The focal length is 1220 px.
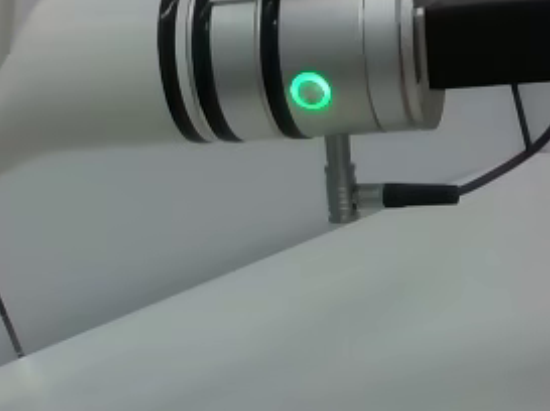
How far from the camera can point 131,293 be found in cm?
86.1

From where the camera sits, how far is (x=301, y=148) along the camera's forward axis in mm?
875

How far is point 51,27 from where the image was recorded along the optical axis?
16.75 inches

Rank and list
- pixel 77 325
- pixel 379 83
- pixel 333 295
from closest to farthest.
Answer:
pixel 379 83, pixel 333 295, pixel 77 325

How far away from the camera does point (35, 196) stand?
82.8 centimetres

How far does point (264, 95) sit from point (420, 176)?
0.51 metres

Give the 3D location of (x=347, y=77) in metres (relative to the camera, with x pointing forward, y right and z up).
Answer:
(0.395, 0.023, 0.041)

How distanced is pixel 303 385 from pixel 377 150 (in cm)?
29.6

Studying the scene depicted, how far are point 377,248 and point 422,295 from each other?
108mm

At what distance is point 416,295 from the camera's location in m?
0.71

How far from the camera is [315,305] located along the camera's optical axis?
0.74 metres

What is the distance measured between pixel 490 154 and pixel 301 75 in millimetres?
538

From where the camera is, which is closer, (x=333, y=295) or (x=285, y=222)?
(x=333, y=295)

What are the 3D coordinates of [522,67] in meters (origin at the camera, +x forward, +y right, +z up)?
(0.385, 0.077, 0.043)

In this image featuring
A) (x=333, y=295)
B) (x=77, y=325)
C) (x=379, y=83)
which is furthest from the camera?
(x=77, y=325)

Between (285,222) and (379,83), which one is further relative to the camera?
(285,222)

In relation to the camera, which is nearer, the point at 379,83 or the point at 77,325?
the point at 379,83

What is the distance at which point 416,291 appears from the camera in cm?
71.7

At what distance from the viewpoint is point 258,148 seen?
866 millimetres

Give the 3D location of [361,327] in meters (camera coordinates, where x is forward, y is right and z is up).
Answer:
(0.686, 0.049, -0.069)

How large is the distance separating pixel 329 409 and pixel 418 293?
0.14 metres

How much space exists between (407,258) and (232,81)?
1.278 feet

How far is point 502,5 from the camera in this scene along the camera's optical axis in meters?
0.38
